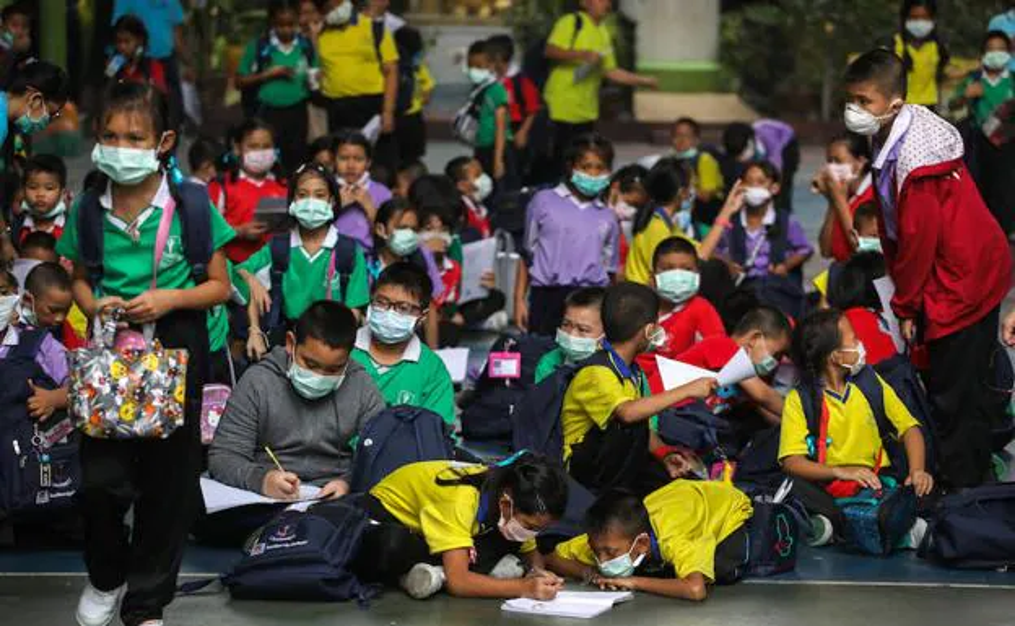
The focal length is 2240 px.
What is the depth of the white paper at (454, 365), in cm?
1090.6
